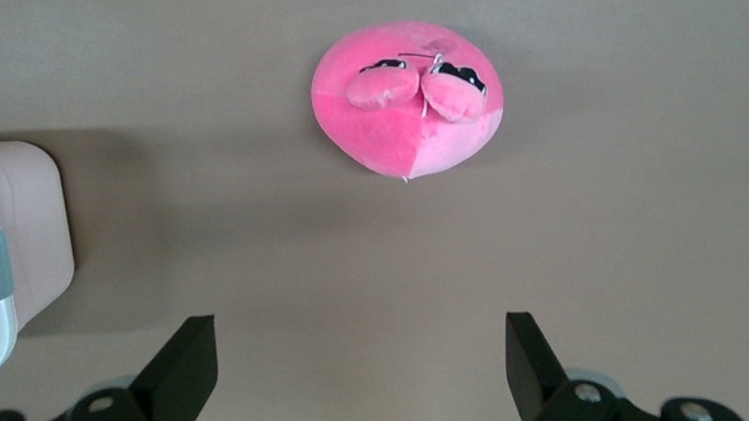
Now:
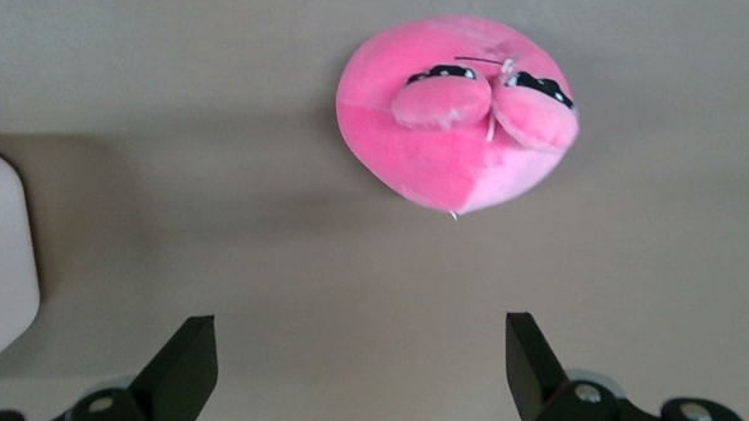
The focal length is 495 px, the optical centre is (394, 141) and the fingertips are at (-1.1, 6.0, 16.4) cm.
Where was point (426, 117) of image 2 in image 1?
[368, 97]
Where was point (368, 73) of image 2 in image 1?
[334, 68]
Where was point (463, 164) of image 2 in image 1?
[405, 136]
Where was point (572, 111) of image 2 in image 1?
[481, 91]
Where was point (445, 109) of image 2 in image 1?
[381, 90]
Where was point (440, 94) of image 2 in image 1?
[377, 80]
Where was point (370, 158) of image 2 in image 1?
[337, 135]
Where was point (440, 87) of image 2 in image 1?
[378, 74]
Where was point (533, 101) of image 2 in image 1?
[448, 83]
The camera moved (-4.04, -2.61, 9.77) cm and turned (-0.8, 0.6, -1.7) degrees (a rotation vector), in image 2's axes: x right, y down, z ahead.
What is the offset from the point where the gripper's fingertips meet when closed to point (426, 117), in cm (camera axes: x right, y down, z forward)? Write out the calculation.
Match in image 1: (368, 97)
Lens distortion: small
Without the rotation = (368, 97) rotated by (0.8, -0.6, 1.7) degrees = (364, 89)
Disparity in x = 364 - 426 = -62 px
Pixels from centre = 364 - 394 = -30 px
Depth = (focal length * move right - pixels from centre * move ahead) / disparity = (495 * (-4.04) - (-30) * 9.77) / (-62) = (-1999.8 - (-293.1)) / (-62) = -1706.7 / (-62) = 27.5 cm
Right of the camera = (x - centre x) * depth / focal length = (426 - 394) * 27.5 / 495 = 1.8 cm
Down from the camera = (y - centre y) * depth / focal length = (117 - 141) * 27.5 / 495 = -1.3 cm
From the fingertips = (right, down, depth) - fingertips = (1.8, -1.3, 27.5) - (-1.1, 6.0, 16.4) = (2.9, -7.3, 11.1) cm
If I closed now, would that point be between the fingertips? no
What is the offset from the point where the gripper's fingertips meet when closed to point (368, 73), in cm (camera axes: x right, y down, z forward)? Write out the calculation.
Match in image 1: (334, 68)
Lens distortion: small
Without the rotation = (334, 68) rotated by (0.8, -0.6, 1.7) degrees = (331, 59)
Disparity in x = 331 - 368 = -37 px
Pixels from centre = 331 - 394 = -63 px
Depth = (focal length * move right - pixels from centre * move ahead) / disparity = (495 * (-4.04) - (-63) * 9.77) / (-37) = (-1999.8 - (-615.51)) / (-37) = -1384.29 / (-37) = 37.4 cm
Right of the camera = (x - centre x) * depth / focal length = (368 - 394) * 37.4 / 495 = -2.0 cm
Down from the camera = (y - centre y) * depth / focal length = (73 - 141) * 37.4 / 495 = -5.1 cm
From the fingertips = (right, down, depth) - fingertips = (-2.0, -5.1, 37.4) - (-1.1, 6.0, 16.4) = (-0.9, -11.1, 21.0) cm
If I closed now, would that point be between the fingertips? no
